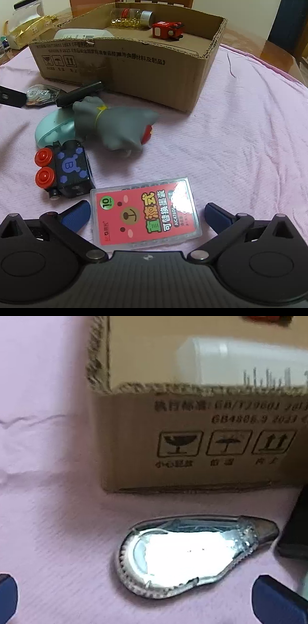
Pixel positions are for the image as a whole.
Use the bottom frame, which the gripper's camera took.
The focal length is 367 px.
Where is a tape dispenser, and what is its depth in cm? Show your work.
Location: (188, 554)
Opposite edges: (191, 515), (201, 586)
Apparent size = sqrt((201 - 191)^2 + (586 - 515)^2) = 72 px
Physical size ≈ 3.6 cm
Depth = focal length * physical size / apparent size = 367 * 3.6 / 72 = 18.4 cm
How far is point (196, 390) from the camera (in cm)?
13.8
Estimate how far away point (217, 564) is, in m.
0.171
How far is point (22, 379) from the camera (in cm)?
24.4
